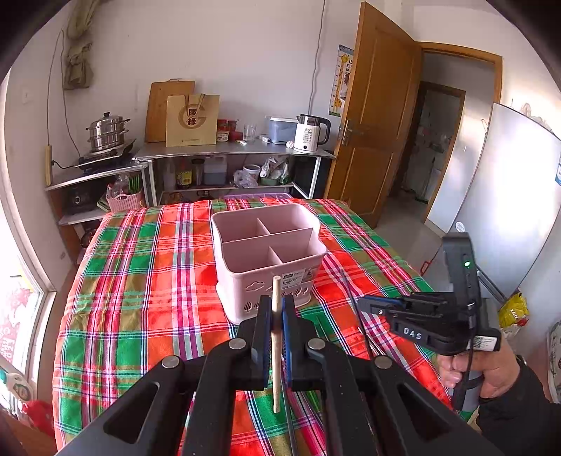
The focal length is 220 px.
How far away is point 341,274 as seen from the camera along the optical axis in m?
0.427

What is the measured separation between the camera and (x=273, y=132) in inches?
51.92

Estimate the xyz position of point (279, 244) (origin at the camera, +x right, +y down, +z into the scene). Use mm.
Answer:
(2, -1, 311)

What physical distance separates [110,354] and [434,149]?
4479 mm

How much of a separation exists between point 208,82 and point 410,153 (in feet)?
10.045

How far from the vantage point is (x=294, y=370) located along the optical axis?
0.225 ft

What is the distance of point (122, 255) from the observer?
14.80 inches

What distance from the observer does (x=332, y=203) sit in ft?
2.293

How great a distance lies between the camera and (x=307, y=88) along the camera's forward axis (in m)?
1.342

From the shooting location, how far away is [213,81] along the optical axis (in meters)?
1.113

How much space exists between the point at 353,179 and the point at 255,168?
2.459ft

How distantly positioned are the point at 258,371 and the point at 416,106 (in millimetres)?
3571

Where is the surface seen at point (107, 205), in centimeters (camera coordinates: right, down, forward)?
(-98.4, -23.3, 94.4)

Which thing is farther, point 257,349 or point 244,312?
point 244,312

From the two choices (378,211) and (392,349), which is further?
(378,211)

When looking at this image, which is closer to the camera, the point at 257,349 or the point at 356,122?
the point at 257,349

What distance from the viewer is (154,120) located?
1.081 m

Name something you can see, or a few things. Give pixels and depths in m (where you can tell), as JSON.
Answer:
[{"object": "pink utensil basket", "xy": [268, 252], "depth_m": 0.308}, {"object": "fridge", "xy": [508, 196]}, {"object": "light wooden chopstick", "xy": [276, 344]}, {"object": "wooden door", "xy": [375, 116], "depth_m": 1.226}]
